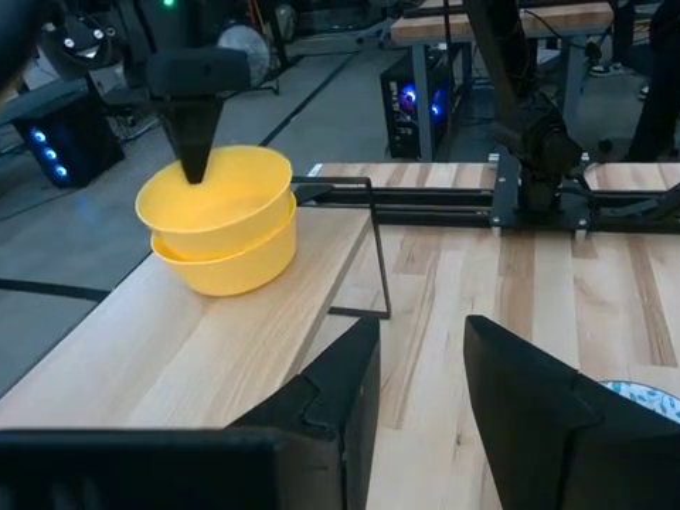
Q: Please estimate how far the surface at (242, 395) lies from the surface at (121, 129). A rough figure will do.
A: 4.0 m.
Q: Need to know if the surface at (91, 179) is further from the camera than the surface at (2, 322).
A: Yes.
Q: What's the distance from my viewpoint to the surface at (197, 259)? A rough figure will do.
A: 0.3 m.
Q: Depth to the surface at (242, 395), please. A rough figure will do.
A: 0.3 m.
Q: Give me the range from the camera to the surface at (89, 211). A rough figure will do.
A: 2.9 m.
